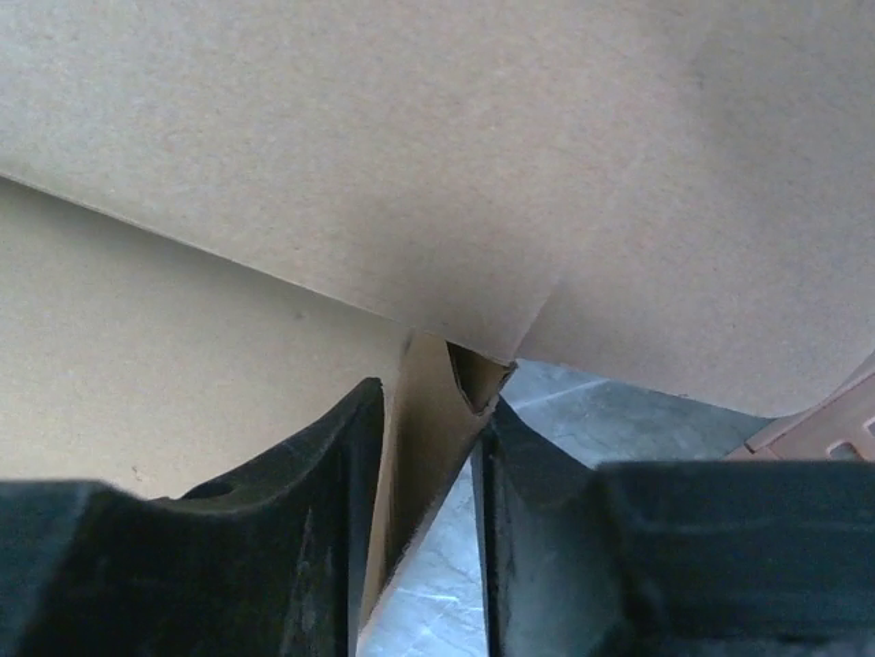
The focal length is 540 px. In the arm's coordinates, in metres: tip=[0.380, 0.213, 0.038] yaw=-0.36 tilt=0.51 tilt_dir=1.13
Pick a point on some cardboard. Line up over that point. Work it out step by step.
Cardboard: pixel (621, 190)
Going straight down, the gripper lands at: (436, 385)
Offset right in the image ≈ 0.034 m
Offset up in the image ≈ 0.058 m
Image right, in the arm's axes = (cos(yaw), sin(yaw)) = (cos(-0.36), sin(-0.36)) = (0.936, -0.352)
Image up, in the arm's axes = (-sin(yaw), cos(yaw)) = (0.352, 0.936)
Move = offset right × image right + offset up × image up = 0.034 × (0.936, -0.352) + 0.058 × (0.352, 0.936) = (0.052, 0.042) m
Target = tip + move = (0.380, 0.213) + (0.052, 0.042) = (0.432, 0.255) m
Length of the move = √(0.052² + 0.042²) = 0.067 m
Lined up before moving (within 0.02 m)? 0.067 ≥ 0.02, so no
